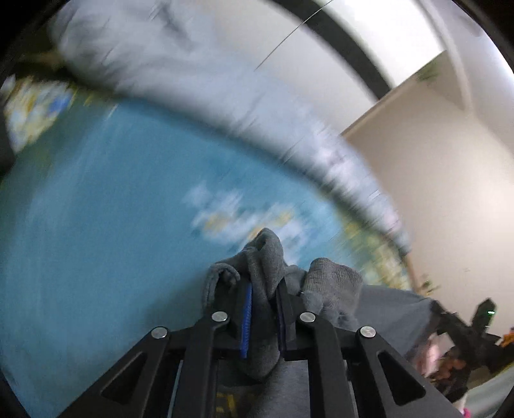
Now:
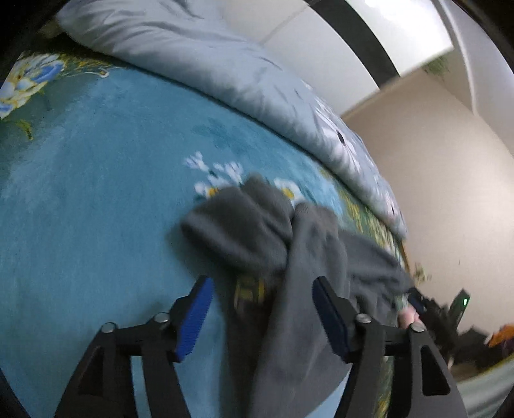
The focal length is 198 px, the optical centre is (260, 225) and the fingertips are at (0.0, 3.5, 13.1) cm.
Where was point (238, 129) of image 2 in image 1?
[236, 159]
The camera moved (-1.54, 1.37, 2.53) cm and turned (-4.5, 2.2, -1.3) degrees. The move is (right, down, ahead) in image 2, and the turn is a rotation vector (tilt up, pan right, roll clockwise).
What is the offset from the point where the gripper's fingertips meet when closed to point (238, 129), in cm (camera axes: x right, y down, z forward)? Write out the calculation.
Match in image 1: (236, 159)
Lens distortion: too large to triangulate
Depth by eye ≈ 28.9 cm
Right of the camera ≈ -3.5 cm
Down from the camera ≈ -15.4 cm
From the fingertips = (right, down, depth) − fingertips = (-3.5, -15.4, 28.9) − (0.0, 3.5, 13.1) = (-3.5, -18.9, 15.8) cm
Between the fingers? no
